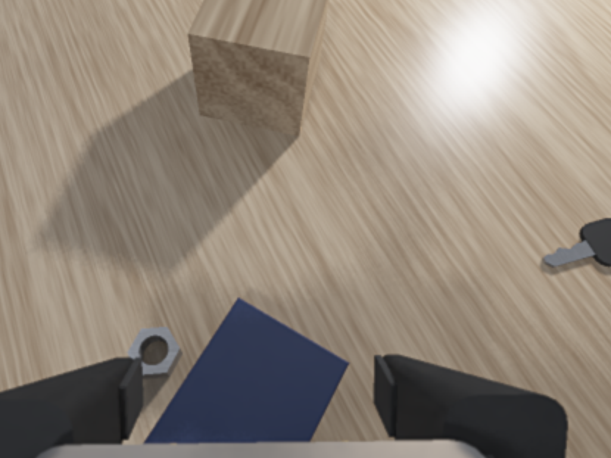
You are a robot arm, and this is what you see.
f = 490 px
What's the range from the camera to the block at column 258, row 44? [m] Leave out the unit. 0.224
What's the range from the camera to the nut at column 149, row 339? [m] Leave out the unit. 0.211
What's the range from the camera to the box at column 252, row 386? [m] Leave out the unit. 0.192
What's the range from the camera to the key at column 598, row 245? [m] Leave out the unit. 0.258
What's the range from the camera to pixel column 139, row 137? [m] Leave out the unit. 0.266
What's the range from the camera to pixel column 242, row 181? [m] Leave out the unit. 0.259
